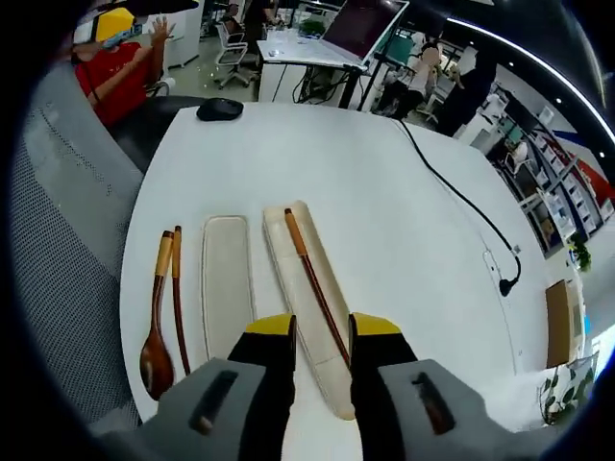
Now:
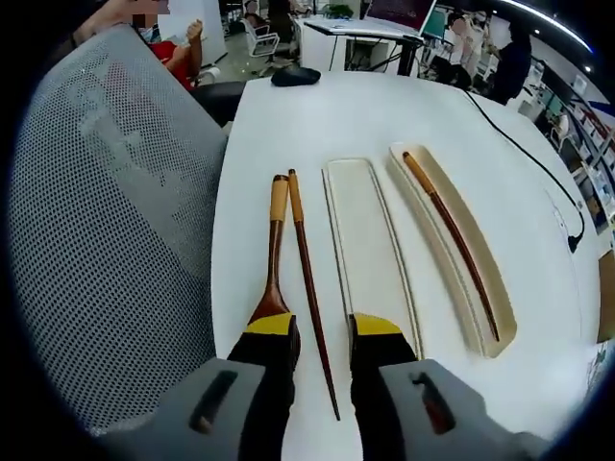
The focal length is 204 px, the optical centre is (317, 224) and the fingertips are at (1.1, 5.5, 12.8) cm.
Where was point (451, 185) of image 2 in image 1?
[321, 248]
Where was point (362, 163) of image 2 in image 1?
[239, 222]
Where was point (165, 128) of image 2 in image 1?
[77, 175]
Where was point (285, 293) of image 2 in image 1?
[165, 337]
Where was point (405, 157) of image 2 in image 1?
[287, 214]
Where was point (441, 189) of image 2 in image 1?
[313, 251]
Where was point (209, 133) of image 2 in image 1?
[124, 174]
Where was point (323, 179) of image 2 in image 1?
[203, 236]
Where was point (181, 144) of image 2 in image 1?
[92, 189]
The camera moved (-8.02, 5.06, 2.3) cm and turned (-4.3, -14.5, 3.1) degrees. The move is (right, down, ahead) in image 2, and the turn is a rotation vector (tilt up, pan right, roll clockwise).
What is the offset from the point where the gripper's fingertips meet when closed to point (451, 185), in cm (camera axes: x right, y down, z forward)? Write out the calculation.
In image 1: (321, 248)
Lens distortion: too large to triangulate
Depth by eye ≈ 18.0 cm
Right of the camera ≈ 14.2 cm
Down from the camera ≈ -4.2 cm
From the fingertips = (right, down, depth) − fingertips = (14.2, -4.2, 18.0) − (1.1, 5.5, 12.8) = (13.1, -9.7, 5.2) cm
Is that point where the fingertips would close? no
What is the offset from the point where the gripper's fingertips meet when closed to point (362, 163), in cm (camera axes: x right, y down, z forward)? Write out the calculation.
In image 1: (239, 222)
Lens distortion: too large to triangulate
Depth by eye ≈ 21.9 cm
Right of the camera ≈ 5.1 cm
Down from the camera ≈ -6.9 cm
From the fingertips = (right, down, depth) − fingertips = (5.1, -6.9, 21.9) − (1.1, 5.5, 12.8) = (4.0, -12.4, 9.1) cm
Is that point where the fingertips would close? no
